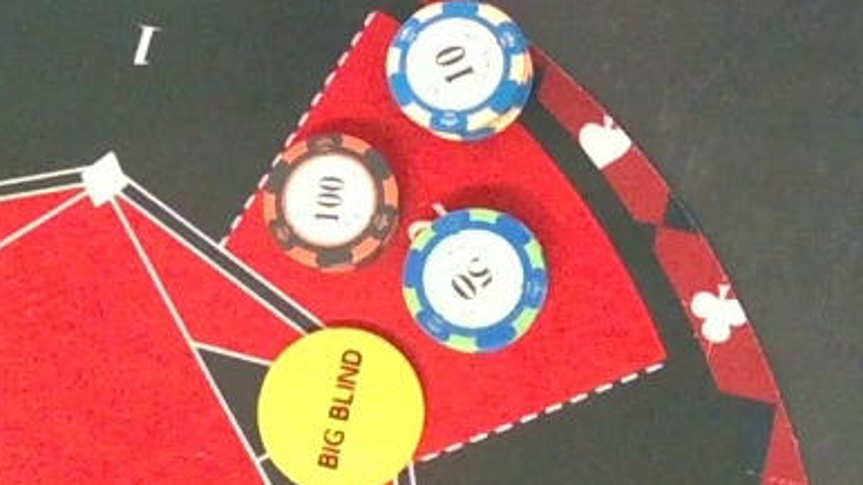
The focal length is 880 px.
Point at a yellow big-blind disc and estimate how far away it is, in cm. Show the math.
Pixel: (340, 398)
Endpoints: (258, 412), (423, 412)
Apparent size = 423 - 258 = 165 px
True size ≈ 4.8 cm
Depth = focal length · true size / apparent size = 880 · 4.8 / 165 = 25.6 cm
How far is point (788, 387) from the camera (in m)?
0.245
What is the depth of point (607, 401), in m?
0.248
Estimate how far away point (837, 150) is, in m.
0.253
